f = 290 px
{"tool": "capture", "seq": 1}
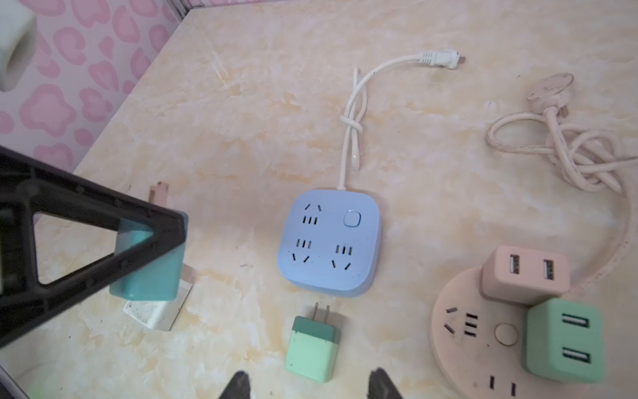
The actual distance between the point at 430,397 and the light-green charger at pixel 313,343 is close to 10 cm.
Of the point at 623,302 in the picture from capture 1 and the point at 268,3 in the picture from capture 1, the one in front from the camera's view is the point at 623,302 in the picture from capture 1.
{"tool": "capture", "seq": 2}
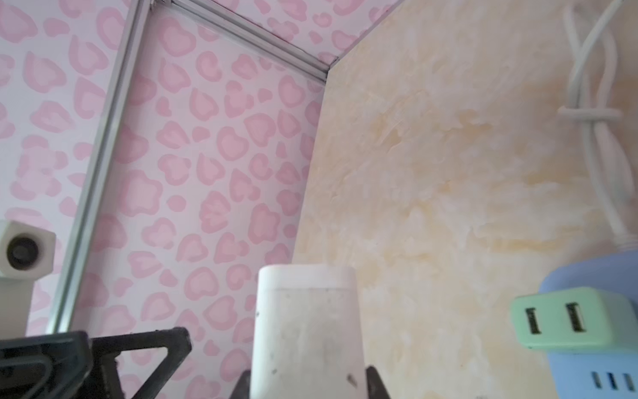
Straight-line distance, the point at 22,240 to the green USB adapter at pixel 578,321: 31 cm.
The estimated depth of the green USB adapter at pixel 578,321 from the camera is 14 cm.
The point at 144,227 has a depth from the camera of 56 cm.
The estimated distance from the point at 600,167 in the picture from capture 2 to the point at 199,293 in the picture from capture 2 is 64 cm.
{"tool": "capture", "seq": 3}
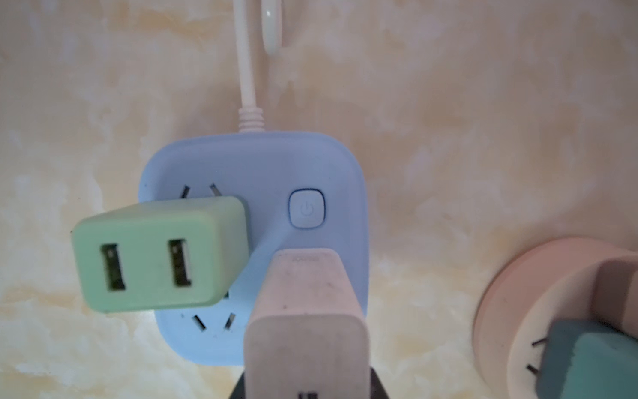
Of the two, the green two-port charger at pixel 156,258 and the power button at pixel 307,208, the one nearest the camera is the green two-port charger.
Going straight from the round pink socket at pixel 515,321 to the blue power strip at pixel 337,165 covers 11 cm.
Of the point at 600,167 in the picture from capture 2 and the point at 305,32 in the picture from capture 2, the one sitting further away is the point at 305,32 in the picture from capture 2.
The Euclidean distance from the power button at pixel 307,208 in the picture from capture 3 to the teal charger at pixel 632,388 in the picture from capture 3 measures 13 cm.
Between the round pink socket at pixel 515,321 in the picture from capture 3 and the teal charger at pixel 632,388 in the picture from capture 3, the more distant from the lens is the round pink socket.
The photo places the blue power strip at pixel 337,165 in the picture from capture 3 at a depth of 12 cm.
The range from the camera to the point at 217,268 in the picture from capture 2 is 63 cm.
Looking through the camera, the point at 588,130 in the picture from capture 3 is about 16 cm away.
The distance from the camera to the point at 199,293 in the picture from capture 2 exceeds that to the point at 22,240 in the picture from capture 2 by 44 cm.
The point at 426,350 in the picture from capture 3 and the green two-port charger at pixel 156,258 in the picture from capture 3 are 15 cm apart.
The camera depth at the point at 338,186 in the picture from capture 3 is 12 cm.
